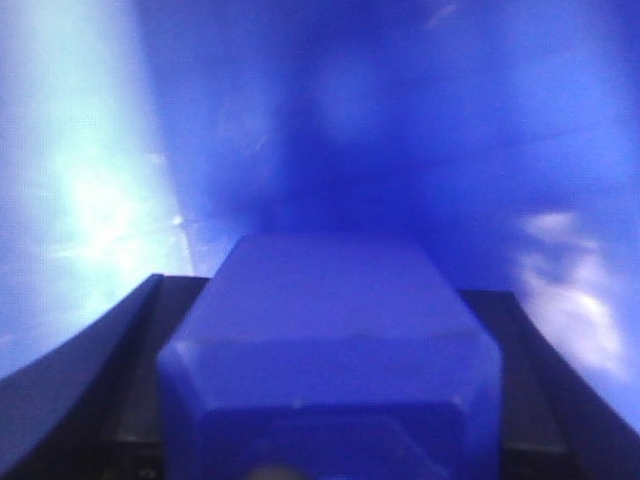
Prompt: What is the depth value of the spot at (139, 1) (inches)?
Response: Looks like 8.1 inches.

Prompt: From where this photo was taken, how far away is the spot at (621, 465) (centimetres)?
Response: Its depth is about 6.7 centimetres.

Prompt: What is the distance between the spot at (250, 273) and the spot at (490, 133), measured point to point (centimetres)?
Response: Approximately 13.3 centimetres.

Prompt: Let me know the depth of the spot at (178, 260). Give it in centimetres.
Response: It's about 21.3 centimetres away.

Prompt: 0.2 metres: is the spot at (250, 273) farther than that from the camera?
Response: no

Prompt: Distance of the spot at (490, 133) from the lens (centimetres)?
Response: The depth is 20.0 centimetres.

